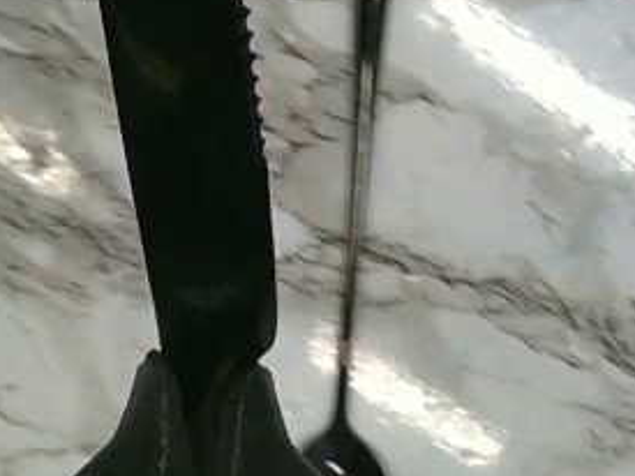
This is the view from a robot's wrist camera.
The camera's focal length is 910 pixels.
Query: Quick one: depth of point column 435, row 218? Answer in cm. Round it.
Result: About 28 cm.
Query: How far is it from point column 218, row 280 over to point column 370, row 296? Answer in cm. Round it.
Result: The distance is about 16 cm.
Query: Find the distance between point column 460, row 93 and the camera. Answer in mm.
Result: Roughly 267 mm from the viewpoint.
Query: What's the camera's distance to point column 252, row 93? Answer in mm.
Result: Its depth is about 121 mm.
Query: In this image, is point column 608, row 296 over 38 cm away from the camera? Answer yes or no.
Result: no
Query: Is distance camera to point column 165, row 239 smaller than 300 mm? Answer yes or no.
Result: yes
